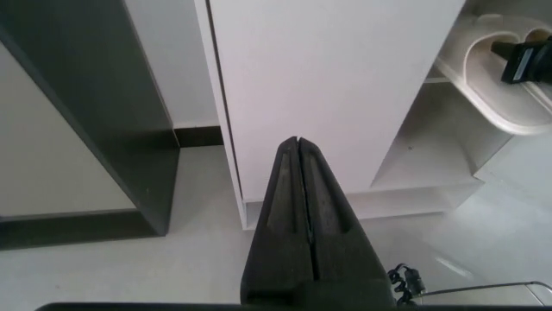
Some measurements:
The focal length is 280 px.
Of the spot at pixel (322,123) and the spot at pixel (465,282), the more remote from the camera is the spot at pixel (465,282).
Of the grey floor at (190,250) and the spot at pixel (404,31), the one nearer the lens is the spot at pixel (404,31).
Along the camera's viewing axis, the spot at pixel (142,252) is 65.7 centimetres out.
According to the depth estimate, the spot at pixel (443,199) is 70.9 centimetres from the camera.
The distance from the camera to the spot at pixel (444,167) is 61.6 centimetres.
